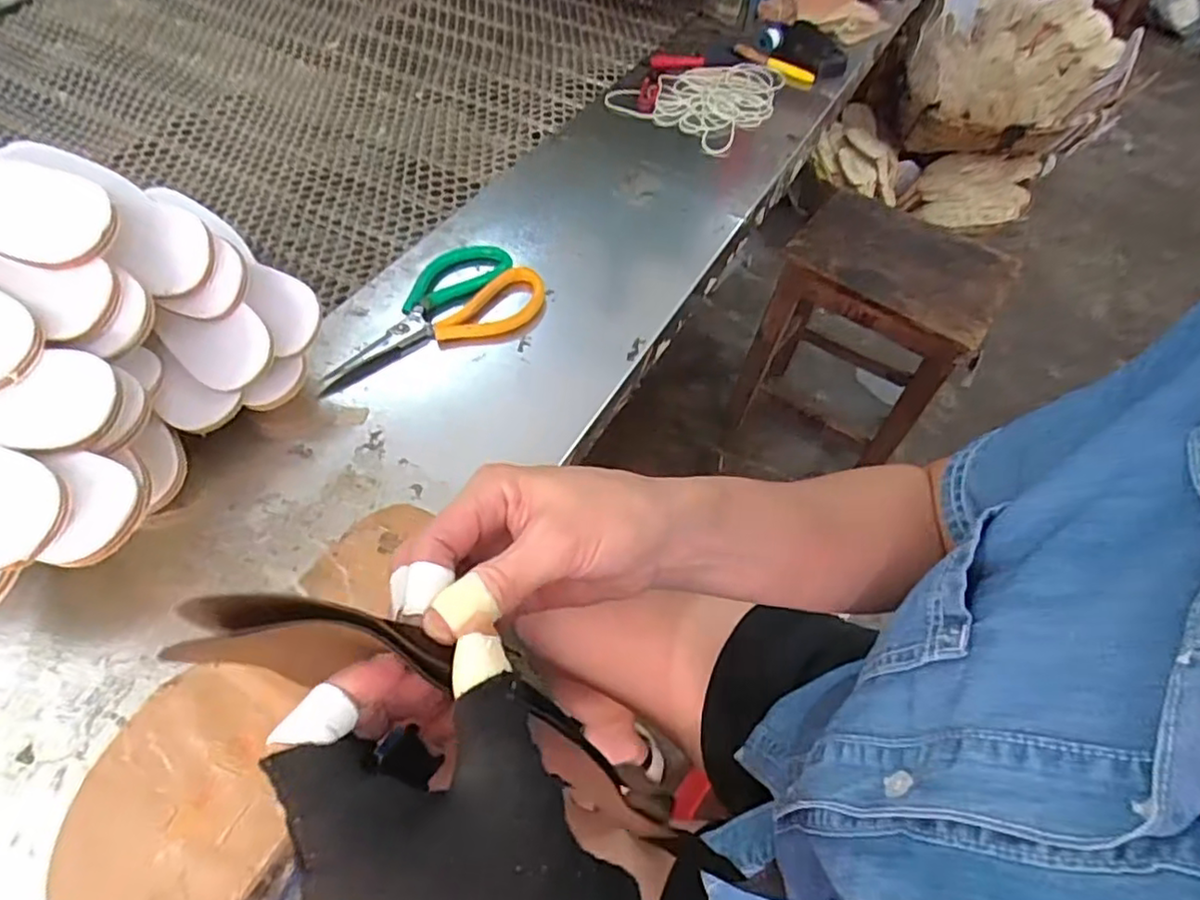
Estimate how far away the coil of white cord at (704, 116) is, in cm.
75.8
